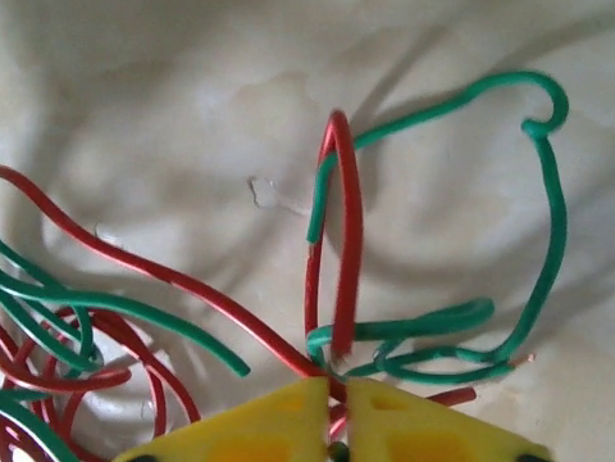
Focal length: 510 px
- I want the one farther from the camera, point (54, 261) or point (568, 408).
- point (54, 261)
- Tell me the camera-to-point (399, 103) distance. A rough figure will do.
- 0.11m
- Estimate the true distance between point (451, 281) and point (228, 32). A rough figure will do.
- 0.08m
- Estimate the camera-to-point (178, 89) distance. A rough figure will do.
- 0.13m
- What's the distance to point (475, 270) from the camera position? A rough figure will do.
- 0.11m
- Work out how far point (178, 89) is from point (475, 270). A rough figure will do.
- 0.09m
